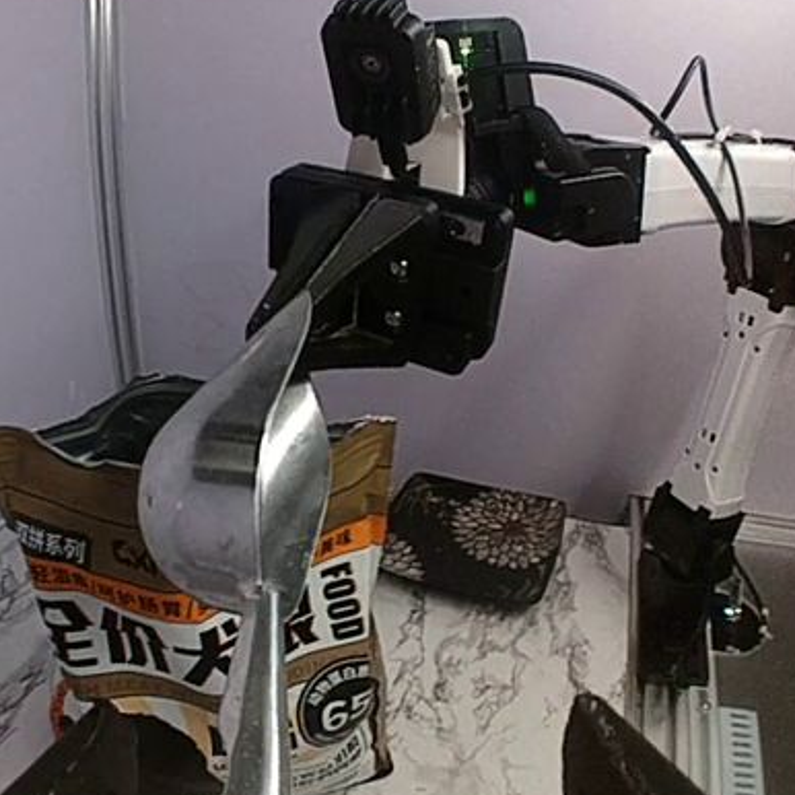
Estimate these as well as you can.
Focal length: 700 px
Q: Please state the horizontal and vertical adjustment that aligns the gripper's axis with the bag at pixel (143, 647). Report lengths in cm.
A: Left 10.6 centimetres / down 18.4 centimetres.
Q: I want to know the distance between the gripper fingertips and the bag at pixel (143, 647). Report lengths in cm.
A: 28.3 centimetres.
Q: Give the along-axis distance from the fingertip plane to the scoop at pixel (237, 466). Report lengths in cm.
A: 6.9 centimetres.
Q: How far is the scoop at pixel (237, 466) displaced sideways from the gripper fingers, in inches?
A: Left 1.0 inches.
